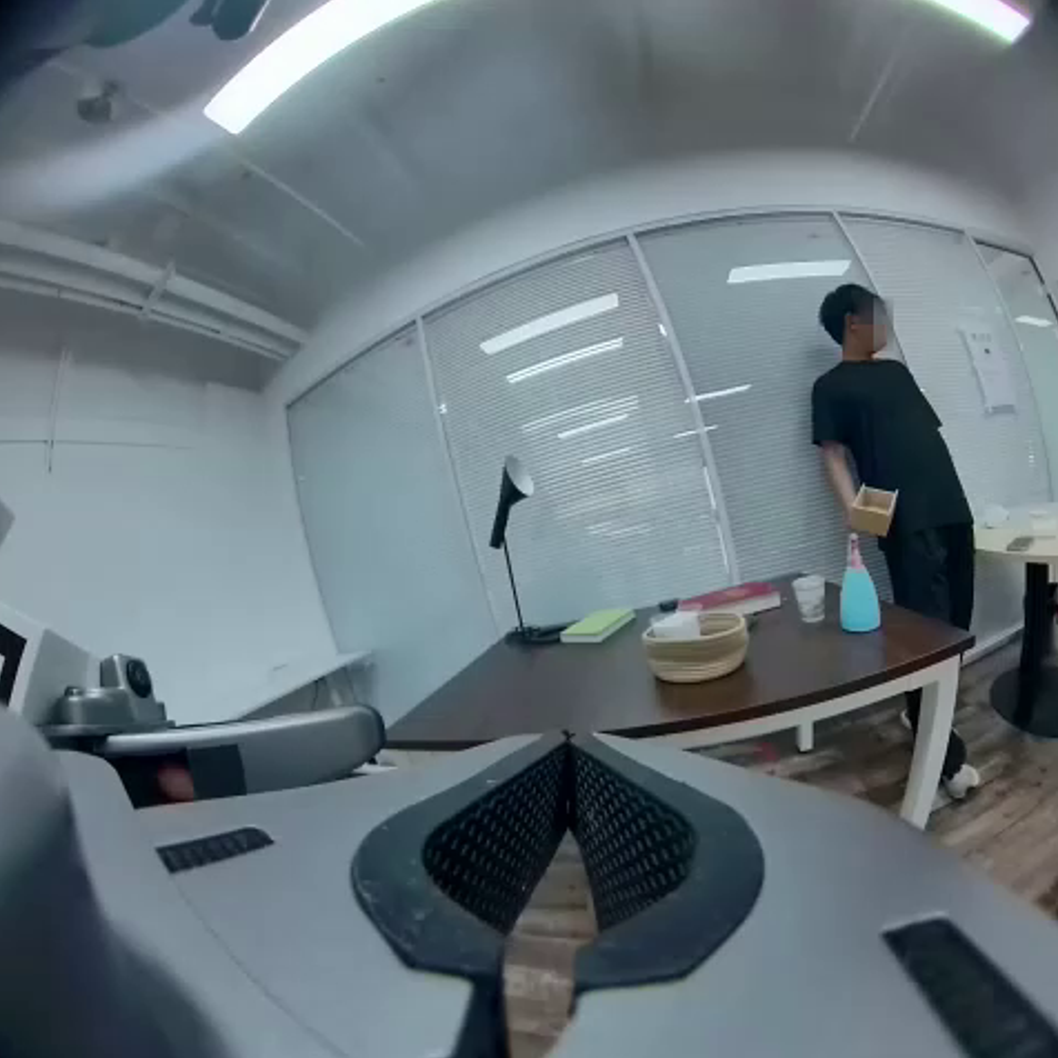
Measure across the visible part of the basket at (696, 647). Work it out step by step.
True size ≈ 19.4 cm
Opposite edges: (647, 663), (748, 635)
Apparent size = sqrt((748 - 647)^2 + (663 - 635)^2) = 105 px
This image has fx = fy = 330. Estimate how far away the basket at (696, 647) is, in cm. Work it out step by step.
Depth = focal length * true size / apparent size = 330 * 19.4 / 105 = 61.0 cm
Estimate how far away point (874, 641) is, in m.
0.489
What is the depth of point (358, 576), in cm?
161.1
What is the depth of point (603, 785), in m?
0.091
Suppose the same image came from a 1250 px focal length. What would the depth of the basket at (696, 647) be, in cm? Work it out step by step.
Depth = focal length * true size / apparent size = 1250 * 19.4 / 105 = 231.0 cm
